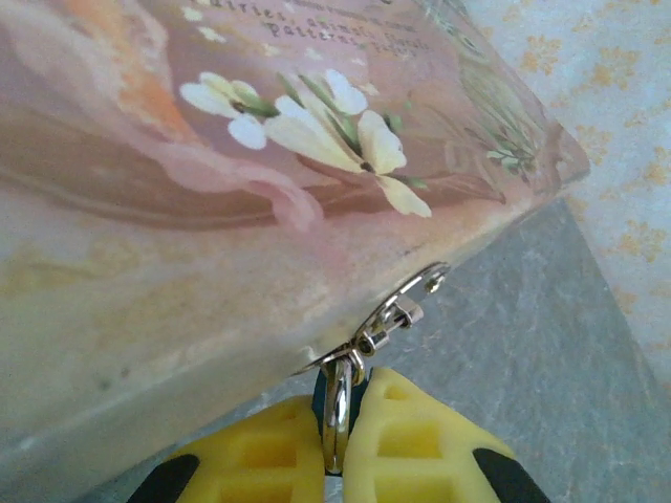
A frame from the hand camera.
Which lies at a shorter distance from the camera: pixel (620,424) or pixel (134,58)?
Pixel (134,58)
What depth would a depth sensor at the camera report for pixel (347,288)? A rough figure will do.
70 millimeters
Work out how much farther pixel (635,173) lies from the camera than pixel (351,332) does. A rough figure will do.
441 millimeters
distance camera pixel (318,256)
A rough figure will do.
70 millimeters
